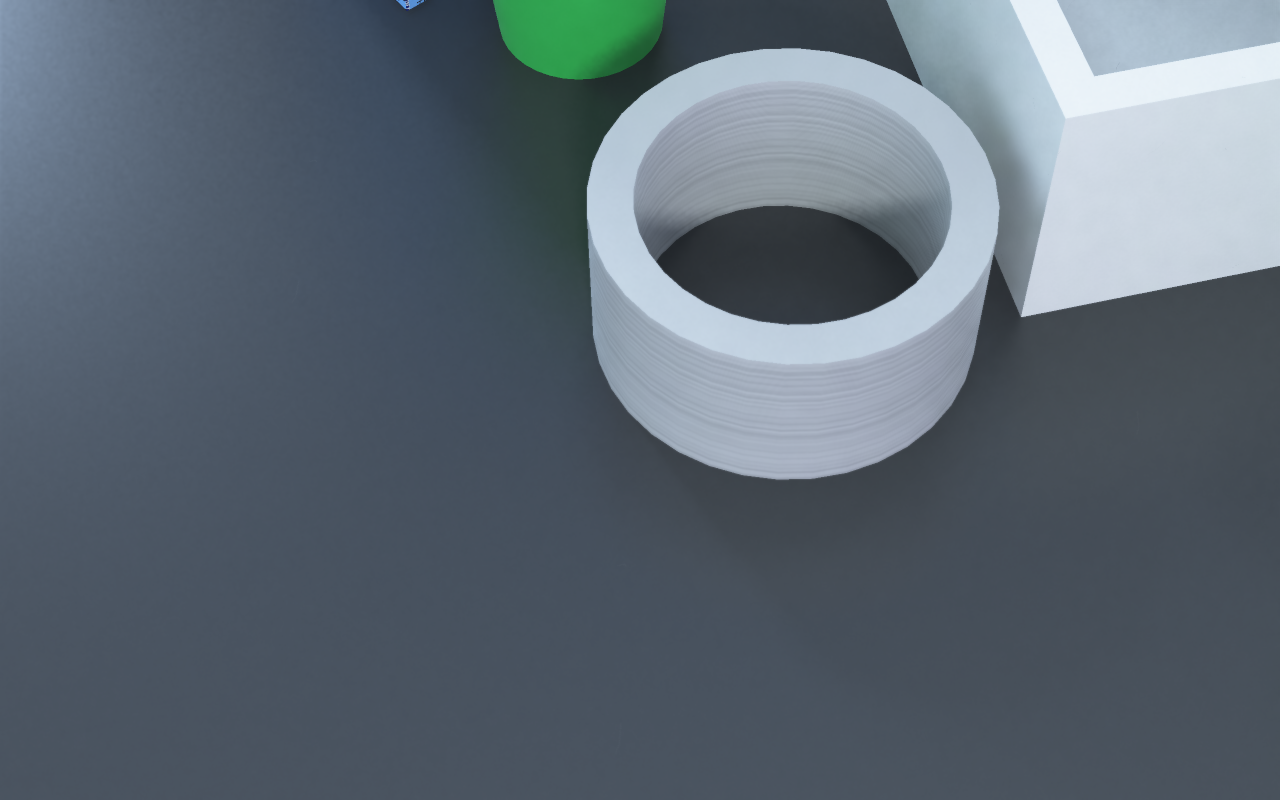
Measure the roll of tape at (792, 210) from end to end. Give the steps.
Real span ~ 10.8 cm
Edges: (788, 49), (800, 478)
Span in the image = sqrt((800 - 788)**2 + (478 - 49)**2) = 429 px
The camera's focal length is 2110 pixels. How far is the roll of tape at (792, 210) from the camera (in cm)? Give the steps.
Distance = focal length * real span / span in the image = 2110 * 10.8 / 429 = 53.1 cm
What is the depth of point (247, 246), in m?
0.558
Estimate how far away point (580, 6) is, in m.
0.564
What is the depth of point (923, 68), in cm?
58.4
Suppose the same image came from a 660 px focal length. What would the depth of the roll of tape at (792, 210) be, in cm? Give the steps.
Distance = focal length * real span / span in the image = 660 * 10.8 / 429 = 16.6 cm
